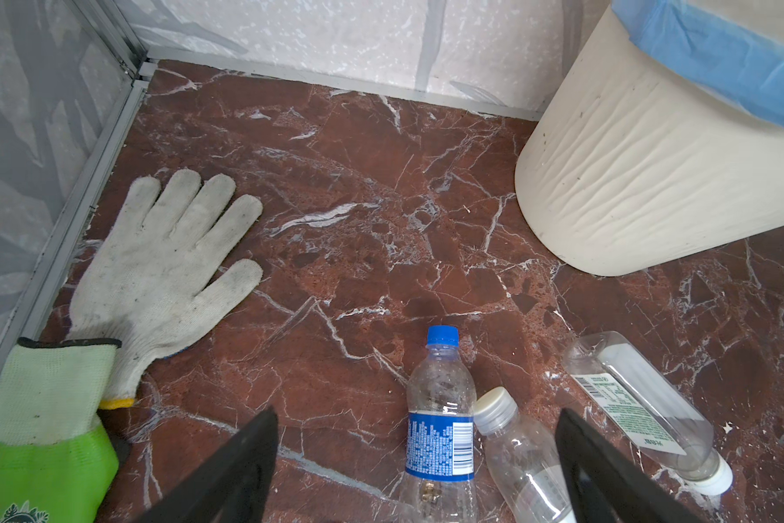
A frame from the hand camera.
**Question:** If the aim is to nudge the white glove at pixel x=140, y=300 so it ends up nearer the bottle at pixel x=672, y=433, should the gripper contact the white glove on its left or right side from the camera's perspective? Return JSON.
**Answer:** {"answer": "left"}

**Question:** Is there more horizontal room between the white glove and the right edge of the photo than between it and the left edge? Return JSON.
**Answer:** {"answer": "yes"}

